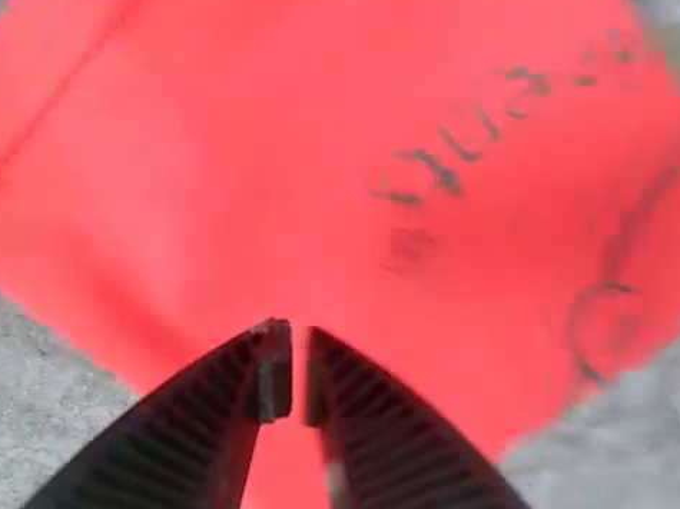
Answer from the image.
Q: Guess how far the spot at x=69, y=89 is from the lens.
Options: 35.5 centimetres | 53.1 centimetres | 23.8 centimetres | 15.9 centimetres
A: 15.9 centimetres
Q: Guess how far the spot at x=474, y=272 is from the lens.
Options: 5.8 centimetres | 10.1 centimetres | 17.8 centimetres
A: 17.8 centimetres
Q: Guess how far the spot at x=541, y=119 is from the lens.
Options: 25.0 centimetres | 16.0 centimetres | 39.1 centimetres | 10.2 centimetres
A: 16.0 centimetres
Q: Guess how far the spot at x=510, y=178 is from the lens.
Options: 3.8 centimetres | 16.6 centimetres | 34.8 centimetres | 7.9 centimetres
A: 16.6 centimetres
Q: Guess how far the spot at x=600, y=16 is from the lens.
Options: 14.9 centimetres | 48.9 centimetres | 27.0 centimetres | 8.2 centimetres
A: 14.9 centimetres
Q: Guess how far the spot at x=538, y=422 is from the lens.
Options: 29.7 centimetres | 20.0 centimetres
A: 20.0 centimetres
